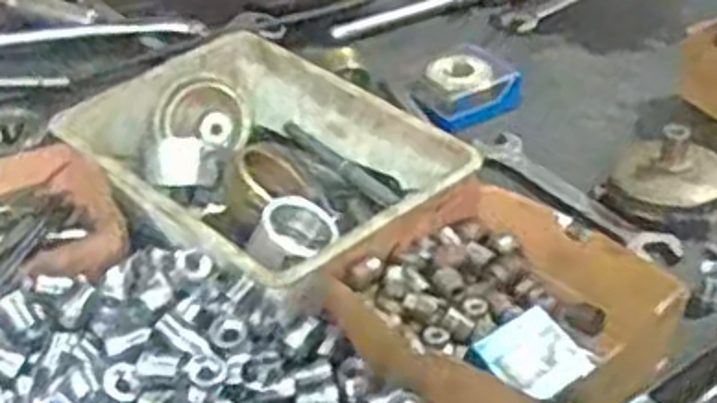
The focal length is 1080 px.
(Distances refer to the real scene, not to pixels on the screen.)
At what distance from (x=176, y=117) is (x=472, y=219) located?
0.787 feet

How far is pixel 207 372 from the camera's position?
1.876ft

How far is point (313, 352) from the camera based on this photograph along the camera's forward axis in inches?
24.05

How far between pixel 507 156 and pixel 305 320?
0.790ft

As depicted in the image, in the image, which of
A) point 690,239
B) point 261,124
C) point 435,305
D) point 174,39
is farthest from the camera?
point 174,39

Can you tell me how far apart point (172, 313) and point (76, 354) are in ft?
0.194

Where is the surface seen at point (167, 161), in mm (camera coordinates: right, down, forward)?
(-124, -26, 695)

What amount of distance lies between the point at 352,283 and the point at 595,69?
1.236 ft

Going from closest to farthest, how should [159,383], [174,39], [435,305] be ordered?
[159,383]
[435,305]
[174,39]

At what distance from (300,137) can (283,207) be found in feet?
0.464

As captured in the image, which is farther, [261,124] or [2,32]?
[2,32]

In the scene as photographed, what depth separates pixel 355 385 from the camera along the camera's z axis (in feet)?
1.938

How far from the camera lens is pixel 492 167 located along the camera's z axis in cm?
78.2

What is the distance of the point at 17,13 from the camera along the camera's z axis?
38.58 inches

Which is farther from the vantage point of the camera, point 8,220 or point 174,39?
point 174,39

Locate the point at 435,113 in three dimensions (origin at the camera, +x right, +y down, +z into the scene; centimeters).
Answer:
(5.8, -6.7, 82.5)

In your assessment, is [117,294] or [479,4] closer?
[117,294]

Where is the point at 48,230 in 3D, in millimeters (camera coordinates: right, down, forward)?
(-203, 19, 696)

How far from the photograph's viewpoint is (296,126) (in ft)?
2.576

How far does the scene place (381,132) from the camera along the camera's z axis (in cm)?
72.6

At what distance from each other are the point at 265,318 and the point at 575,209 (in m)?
0.244

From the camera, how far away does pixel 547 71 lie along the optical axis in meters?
0.888

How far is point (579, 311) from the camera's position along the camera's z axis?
2.073 feet
